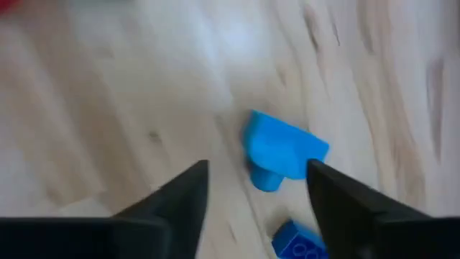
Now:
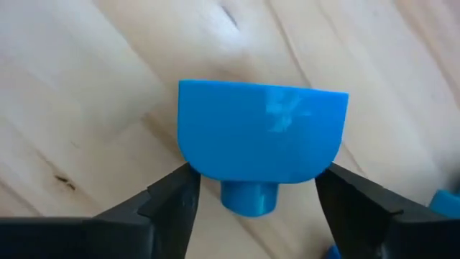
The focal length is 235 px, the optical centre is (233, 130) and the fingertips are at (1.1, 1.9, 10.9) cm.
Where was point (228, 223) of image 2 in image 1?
[236, 190]
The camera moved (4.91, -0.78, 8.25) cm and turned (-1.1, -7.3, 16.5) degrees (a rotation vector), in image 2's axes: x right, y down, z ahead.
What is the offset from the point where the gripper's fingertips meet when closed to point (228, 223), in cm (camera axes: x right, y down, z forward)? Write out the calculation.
In image 1: (236, 190)
Lens distortion: small
Without the rotation = (236, 190) rotated by (1.1, 7.3, -16.5) degrees = (282, 178)
Shift in x = 282 − 228 = 54 px
Pixels from centre = 282 − 233 = 49 px
Depth = (focal length × move right − pixels from centre × move ahead) / shift = (235 × 4.91 − 49 × 8.25) / 54 = (1153.85 − 404.25) / 54 = 749.6 / 54 = 13.9 cm
Right of the camera = (x − centre x) × depth / focal length = (228 − 233) × 13.9 / 235 = -0.3 cm
Down from the camera = (y − centre y) × depth / focal length = (223 − 130) × 13.9 / 235 = 5.5 cm
Offset = (right, down, depth) − fingertips = (-0.3, 5.5, 13.9) − (1.1, 1.9, 10.9) = (-1.4, 3.6, 3.0) cm
Between the fingers? no
